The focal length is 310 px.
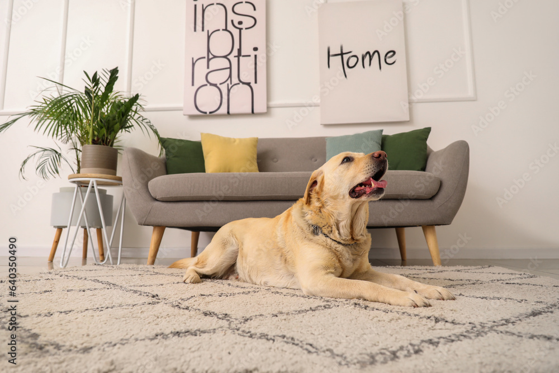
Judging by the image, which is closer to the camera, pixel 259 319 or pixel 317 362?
pixel 317 362

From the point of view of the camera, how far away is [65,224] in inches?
109

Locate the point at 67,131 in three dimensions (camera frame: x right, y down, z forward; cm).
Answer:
(-202, -52, 297)

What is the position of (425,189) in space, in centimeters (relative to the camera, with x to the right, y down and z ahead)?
(102, 2, 217)

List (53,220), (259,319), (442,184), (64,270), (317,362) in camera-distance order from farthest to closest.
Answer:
(53,220) > (442,184) > (64,270) > (259,319) > (317,362)

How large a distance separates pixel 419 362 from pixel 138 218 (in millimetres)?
2238

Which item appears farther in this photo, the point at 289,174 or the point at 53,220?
the point at 53,220

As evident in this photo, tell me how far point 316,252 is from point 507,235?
2.95 metres

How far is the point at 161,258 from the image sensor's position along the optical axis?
3.26 m

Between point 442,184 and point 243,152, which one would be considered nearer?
point 442,184

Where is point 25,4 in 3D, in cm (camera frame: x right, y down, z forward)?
(-312, -224, 382)

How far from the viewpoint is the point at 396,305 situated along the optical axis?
96 centimetres

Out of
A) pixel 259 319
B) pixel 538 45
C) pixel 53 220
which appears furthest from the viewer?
pixel 538 45

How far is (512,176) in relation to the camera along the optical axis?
326cm

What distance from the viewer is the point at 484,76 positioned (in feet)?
11.2

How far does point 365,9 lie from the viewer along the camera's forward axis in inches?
139

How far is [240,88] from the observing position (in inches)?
140

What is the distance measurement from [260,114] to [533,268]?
2.80 metres

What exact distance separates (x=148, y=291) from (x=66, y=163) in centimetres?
314

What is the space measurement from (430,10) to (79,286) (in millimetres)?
4151

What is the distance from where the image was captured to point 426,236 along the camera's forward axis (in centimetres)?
231

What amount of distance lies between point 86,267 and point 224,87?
7.66ft

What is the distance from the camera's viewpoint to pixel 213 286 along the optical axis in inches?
53.1
